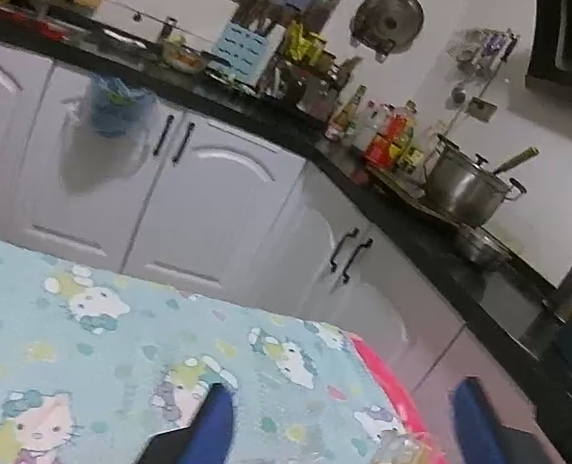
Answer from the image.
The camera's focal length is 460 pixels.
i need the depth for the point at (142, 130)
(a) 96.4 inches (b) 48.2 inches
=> b
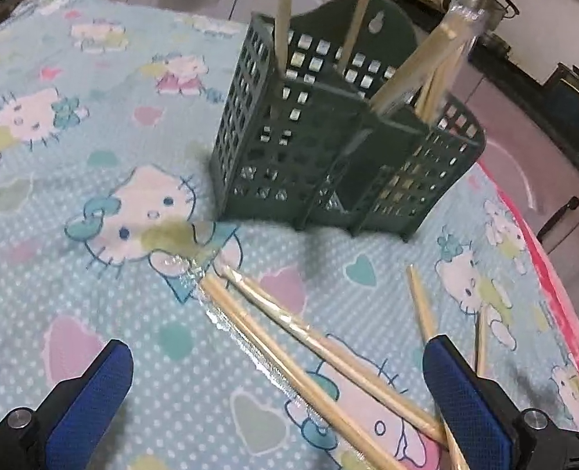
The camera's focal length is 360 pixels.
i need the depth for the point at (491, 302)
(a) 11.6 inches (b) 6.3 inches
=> a
